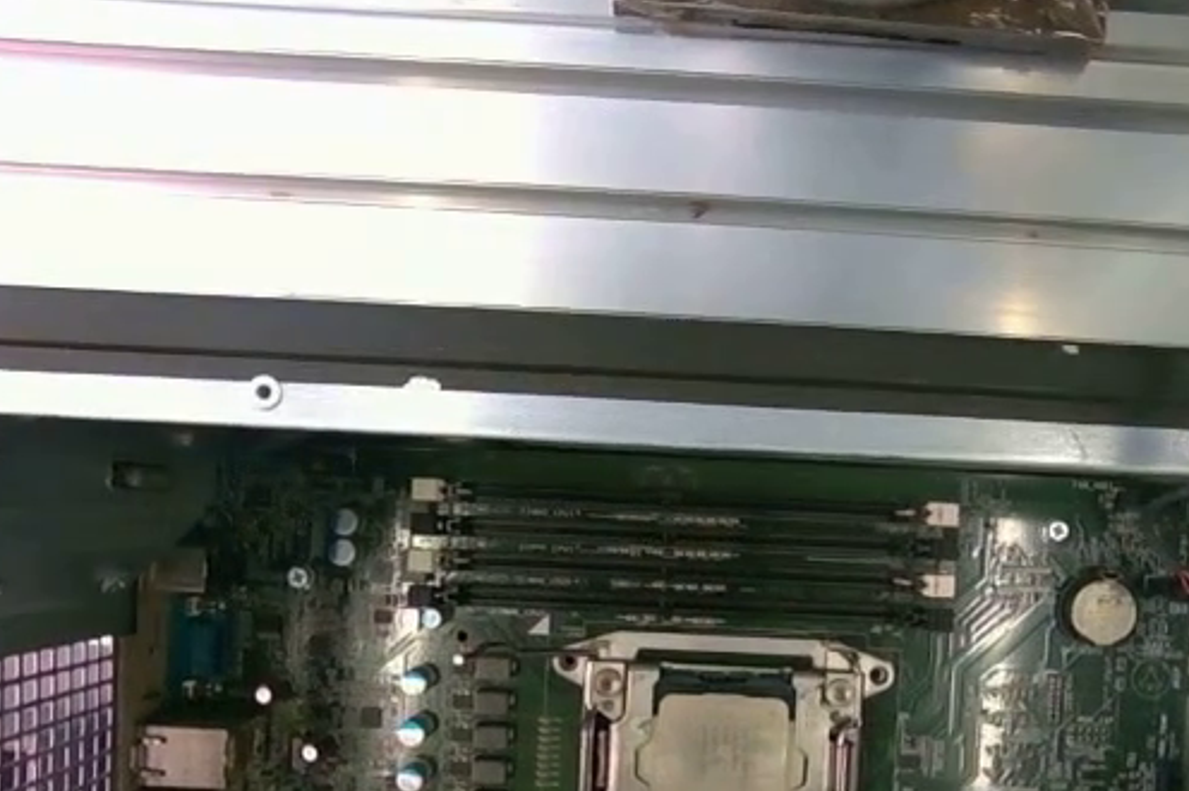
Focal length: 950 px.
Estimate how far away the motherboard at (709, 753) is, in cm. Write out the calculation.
Physical span: about 30.6 cm
Opposite edges: (140, 753), (1178, 753)
Span in pixels = 1178 - 140 = 1038 px
Depth = focal length * physical span / span in pixels = 950 * 30.6 / 1038 = 28.0 cm
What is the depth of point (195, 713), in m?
0.270
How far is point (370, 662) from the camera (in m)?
0.289
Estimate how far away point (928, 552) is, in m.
0.275
